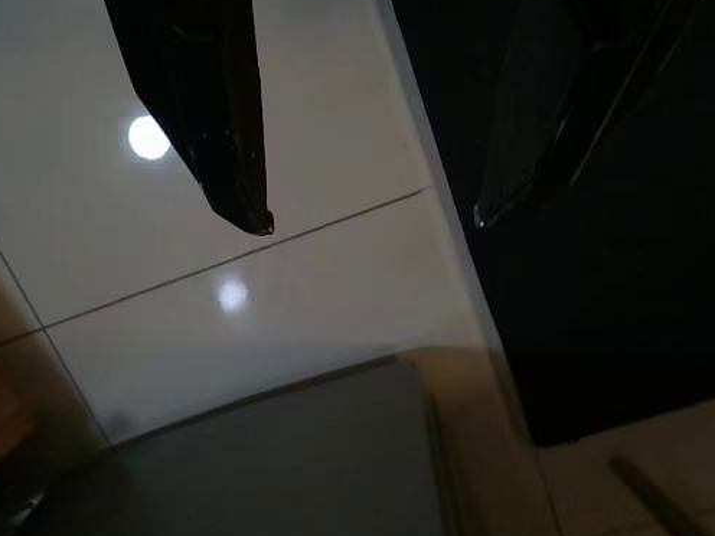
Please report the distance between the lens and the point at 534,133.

About 3.3 in.

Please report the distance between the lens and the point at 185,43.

About 2.6 in.

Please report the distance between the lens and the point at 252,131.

About 3.5 in.

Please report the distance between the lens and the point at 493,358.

About 29.9 in.

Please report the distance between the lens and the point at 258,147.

About 3.8 in.

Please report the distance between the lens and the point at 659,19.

About 2.6 in.

